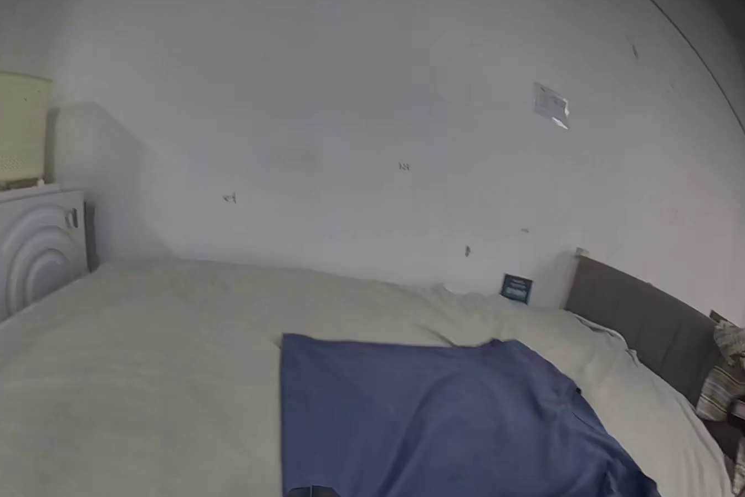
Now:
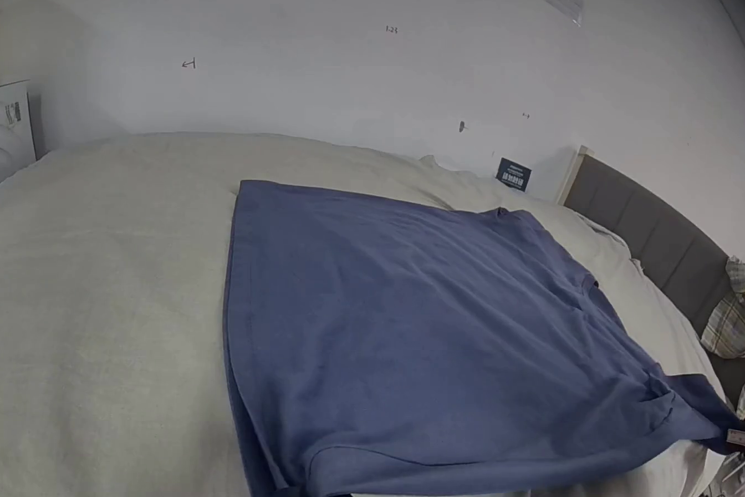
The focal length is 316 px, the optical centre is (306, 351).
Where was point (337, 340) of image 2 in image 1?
[363, 481]
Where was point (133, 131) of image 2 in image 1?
[178, 254]
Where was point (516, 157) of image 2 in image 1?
[517, 271]
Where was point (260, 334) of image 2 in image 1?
[309, 477]
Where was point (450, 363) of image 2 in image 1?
[443, 493]
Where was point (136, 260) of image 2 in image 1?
[208, 407]
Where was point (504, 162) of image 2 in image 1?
[507, 278]
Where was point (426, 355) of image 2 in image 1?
[426, 488]
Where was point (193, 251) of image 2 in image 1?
[253, 403]
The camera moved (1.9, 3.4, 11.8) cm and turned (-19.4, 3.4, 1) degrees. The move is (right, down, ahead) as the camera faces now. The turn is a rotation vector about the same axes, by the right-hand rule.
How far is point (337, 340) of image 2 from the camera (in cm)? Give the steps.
Match in image 1: (363, 481)
Lens distortion: too large to triangulate
Depth: about 24.3 cm
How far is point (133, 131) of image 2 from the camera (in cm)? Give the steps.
Match in image 1: (178, 254)
Lens distortion: too large to triangulate
Depth: about 85.4 cm
